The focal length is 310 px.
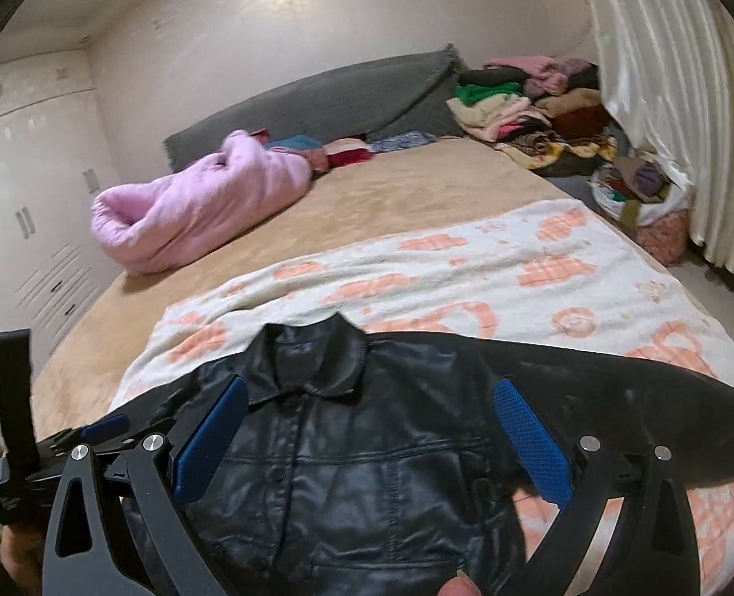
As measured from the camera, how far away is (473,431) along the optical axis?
0.837 ft

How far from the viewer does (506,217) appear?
0.626 meters

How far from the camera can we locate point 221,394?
0.301 ft

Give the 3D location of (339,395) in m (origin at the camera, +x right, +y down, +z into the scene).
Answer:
(-0.032, 0.114, 0.344)

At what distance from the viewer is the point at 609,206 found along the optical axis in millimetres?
1028

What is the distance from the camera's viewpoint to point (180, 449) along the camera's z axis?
0.065 meters

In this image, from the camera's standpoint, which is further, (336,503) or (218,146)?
(218,146)

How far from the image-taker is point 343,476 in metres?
0.267

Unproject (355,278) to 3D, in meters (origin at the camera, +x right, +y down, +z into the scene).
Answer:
(-0.021, -0.037, 0.564)

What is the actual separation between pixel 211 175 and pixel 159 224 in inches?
9.66

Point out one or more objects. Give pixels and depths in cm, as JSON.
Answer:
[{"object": "towel", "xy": [473, 276], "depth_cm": 47.6}, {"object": "jacket", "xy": [364, 464], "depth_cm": 27.2}]

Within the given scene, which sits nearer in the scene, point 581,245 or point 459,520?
point 459,520

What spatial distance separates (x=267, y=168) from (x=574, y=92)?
1612 mm

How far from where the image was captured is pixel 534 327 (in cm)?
36.1

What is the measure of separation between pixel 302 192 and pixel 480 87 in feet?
3.580

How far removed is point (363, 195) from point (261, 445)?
878mm

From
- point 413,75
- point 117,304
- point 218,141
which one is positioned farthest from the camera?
point 218,141

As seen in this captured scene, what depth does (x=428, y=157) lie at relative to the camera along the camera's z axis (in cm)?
127.5
